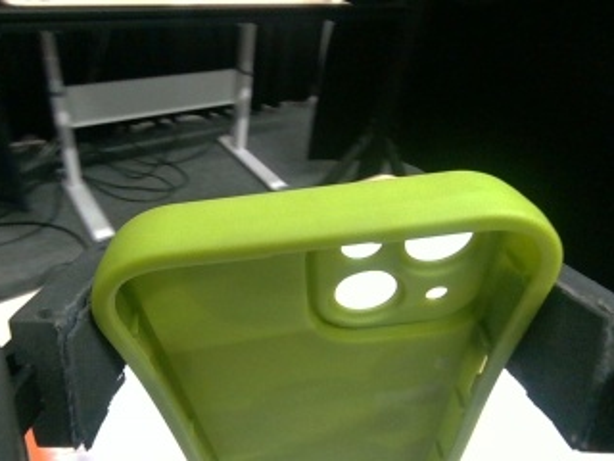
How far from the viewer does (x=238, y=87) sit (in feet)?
5.787

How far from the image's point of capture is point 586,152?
3.089ft

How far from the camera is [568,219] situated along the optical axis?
1.000 metres

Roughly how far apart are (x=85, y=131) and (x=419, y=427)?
211.5 centimetres

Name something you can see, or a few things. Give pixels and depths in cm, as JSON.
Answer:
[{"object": "phone case", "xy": [327, 325], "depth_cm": 8.6}]

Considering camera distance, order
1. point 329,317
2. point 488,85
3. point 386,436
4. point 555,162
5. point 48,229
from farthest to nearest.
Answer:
1. point 48,229
2. point 488,85
3. point 555,162
4. point 386,436
5. point 329,317

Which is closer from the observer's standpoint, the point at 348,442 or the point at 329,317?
the point at 329,317

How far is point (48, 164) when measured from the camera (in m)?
1.628

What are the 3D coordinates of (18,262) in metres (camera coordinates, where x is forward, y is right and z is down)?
(1.227, -0.905, 0.099)

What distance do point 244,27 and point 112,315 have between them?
173.3cm

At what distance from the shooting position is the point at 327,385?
0.315ft

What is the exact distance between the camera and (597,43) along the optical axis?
885 millimetres

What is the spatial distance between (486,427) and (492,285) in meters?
0.329

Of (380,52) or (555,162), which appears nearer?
(555,162)

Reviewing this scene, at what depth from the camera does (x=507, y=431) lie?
0.355 meters

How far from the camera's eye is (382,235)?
0.063 m

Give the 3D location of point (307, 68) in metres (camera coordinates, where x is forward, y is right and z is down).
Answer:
(2.545, 0.001, -0.989)

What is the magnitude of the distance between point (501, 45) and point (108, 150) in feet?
5.060
